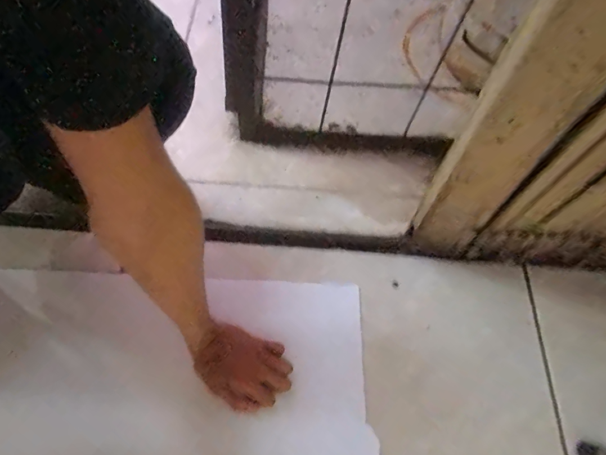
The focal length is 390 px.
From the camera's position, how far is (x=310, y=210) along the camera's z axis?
664 millimetres

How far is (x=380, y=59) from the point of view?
0.909 m

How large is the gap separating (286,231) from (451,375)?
313 mm

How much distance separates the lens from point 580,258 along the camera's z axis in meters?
0.595

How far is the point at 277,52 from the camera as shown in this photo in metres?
0.876

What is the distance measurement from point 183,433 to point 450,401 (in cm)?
36.3

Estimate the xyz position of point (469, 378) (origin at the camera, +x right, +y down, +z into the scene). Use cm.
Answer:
(22.3, 20.7, 55.0)

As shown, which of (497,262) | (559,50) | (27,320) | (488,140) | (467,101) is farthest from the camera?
(467,101)

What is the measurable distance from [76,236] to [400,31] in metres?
0.801

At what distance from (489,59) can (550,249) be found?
387 mm

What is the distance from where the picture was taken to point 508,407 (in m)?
0.539

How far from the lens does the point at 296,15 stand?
3.032ft

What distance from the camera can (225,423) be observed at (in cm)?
51.0

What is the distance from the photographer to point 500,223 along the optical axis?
53.2 cm

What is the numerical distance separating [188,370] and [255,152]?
0.393 metres

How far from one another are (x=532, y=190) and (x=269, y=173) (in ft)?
1.259

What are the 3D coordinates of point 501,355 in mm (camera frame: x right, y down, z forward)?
(268, 178, 564)

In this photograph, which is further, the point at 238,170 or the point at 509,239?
the point at 238,170

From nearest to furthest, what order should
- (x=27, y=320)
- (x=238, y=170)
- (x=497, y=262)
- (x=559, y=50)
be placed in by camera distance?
(x=559, y=50), (x=27, y=320), (x=497, y=262), (x=238, y=170)

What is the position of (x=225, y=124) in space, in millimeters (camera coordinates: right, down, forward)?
(-144, -186, 702)

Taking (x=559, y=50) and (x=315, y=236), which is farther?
(x=315, y=236)

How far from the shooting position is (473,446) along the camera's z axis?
0.516 metres

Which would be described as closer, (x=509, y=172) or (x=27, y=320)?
(x=509, y=172)
